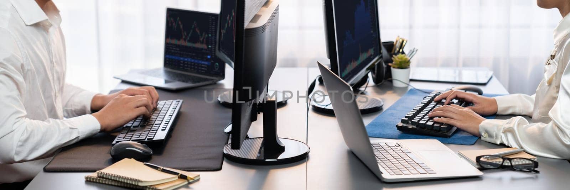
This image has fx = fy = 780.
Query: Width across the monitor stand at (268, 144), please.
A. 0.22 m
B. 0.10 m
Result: A. 0.22 m
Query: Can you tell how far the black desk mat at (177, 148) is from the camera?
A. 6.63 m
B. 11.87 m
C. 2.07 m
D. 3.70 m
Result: C. 2.07 m
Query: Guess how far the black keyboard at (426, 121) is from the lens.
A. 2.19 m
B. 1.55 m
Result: A. 2.19 m
